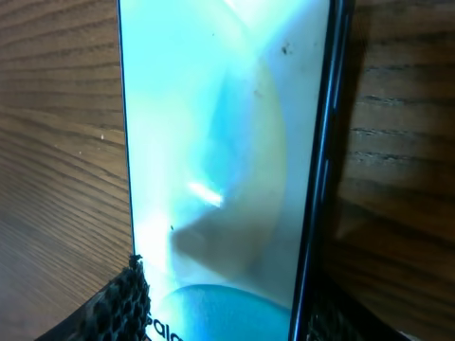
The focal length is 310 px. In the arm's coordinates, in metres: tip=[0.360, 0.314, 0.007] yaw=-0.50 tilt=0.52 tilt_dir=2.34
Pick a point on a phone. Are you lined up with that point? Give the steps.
Phone: pixel (231, 62)
Spot straight below the gripper: (234, 278)
Offset right in the image: about -0.002 m
Offset up in the image: about 0.064 m
Image right, in the arm's axes = (cos(yaw), sin(yaw)) = (cos(-0.50), sin(-0.50)) = (0.878, -0.479)
Image up, in the arm's axes = (-sin(yaw), cos(yaw)) = (0.479, 0.878)
Move = offset right * image right + offset up * image up = -0.002 * (0.878, -0.479) + 0.064 * (0.479, 0.878) = (0.029, 0.057) m
New position = tip + move = (0.360, 0.314) + (0.029, 0.057) = (0.389, 0.371) m
Length of the move = sqrt(0.029^2 + 0.057^2) = 0.064 m
Lined up (within 0.02 m)? 0.064 >= 0.02, so no
